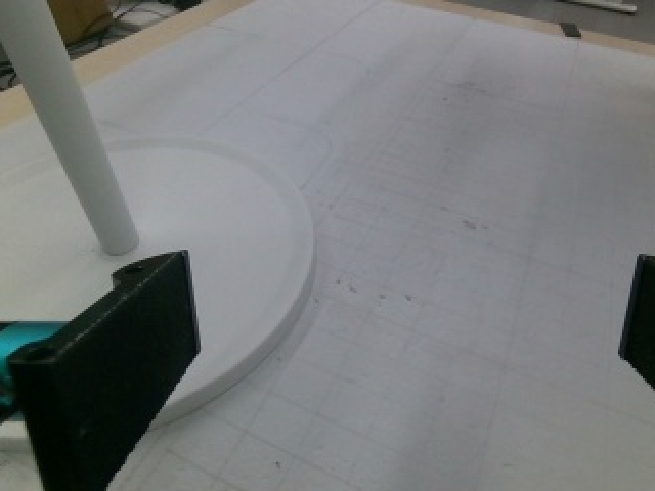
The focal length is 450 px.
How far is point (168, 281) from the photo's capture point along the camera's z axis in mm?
88

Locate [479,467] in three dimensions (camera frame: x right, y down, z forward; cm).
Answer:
(6.3, 9.2, 17.8)

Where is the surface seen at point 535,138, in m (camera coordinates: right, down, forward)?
(0.172, -0.089, 0.353)

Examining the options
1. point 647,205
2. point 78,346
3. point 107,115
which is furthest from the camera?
point 107,115

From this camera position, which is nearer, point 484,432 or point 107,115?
point 484,432

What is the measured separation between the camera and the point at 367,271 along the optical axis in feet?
0.83

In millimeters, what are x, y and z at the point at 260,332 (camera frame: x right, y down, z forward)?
(-31, 41, 213)

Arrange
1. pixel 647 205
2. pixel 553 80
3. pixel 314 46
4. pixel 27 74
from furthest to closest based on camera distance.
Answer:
pixel 314 46, pixel 553 80, pixel 647 205, pixel 27 74

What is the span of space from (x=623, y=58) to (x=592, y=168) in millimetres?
252

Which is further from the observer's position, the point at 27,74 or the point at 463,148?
the point at 463,148

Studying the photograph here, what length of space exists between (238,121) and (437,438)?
278 mm

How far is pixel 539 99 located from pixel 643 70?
0.16m

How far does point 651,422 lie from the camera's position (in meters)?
0.19

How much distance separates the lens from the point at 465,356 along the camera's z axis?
214 millimetres

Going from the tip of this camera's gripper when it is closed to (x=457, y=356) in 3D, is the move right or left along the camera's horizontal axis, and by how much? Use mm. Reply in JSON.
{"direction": "right", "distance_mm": 45}

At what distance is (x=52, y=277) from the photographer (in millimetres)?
236

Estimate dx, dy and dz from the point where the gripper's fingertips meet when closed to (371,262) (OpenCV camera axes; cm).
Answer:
(0.7, 0.3, 14.5)

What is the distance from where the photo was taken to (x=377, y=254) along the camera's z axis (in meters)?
0.26

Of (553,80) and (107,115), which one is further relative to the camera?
(553,80)

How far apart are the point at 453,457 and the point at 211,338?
11.9 centimetres

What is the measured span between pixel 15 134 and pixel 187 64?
0.16m

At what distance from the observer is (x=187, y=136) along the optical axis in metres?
0.32

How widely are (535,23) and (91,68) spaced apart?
1.678ft

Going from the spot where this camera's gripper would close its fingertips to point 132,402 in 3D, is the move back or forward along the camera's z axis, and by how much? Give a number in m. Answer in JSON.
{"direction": "back", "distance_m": 0.037}

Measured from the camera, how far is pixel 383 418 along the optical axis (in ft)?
0.63

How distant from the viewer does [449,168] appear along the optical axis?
322mm

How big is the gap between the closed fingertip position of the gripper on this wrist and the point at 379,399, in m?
0.11
